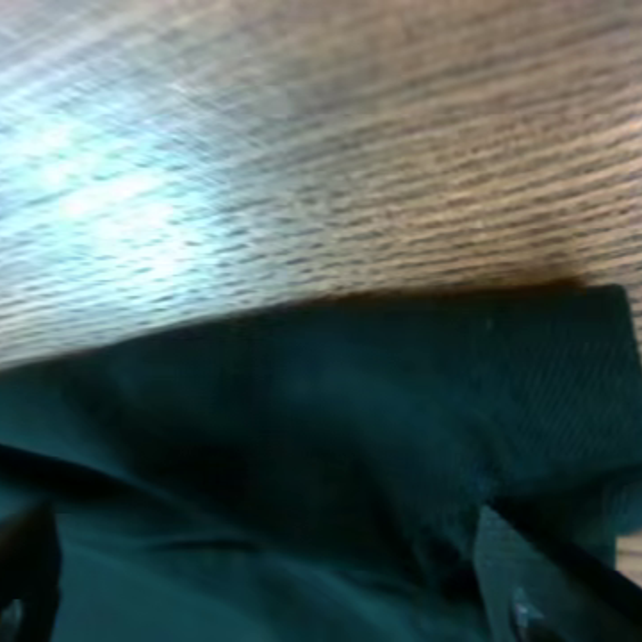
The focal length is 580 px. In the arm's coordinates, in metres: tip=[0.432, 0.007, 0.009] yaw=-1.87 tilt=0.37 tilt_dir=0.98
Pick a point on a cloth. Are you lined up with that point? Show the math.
Cloth: pixel (270, 453)
Going straight down, the gripper lands at: (310, 480)
Error right in the picture ≈ -0.008 m
Error up in the picture ≈ 0.004 m
Picture right, in the arm's axes = (cos(yaw), sin(yaw)) = (cos(-1.87), sin(-1.87)) = (-0.295, -0.956)
Picture up, in the arm's axes = (-sin(yaw), cos(yaw)) = (0.956, -0.295)
Move = error right · picture right + error up · picture up = -0.008 · (-0.295, -0.956) + 0.004 · (0.956, -0.295) = (0.006, 0.006) m
Goal = tip + move = (0.432, 0.007) + (0.006, 0.006) = (0.438, 0.013) m
Distance to move = √(0.006² + 0.006²) = 0.008 m
Lined up (within 0.02 m)? 0.008 < 0.02, so yes
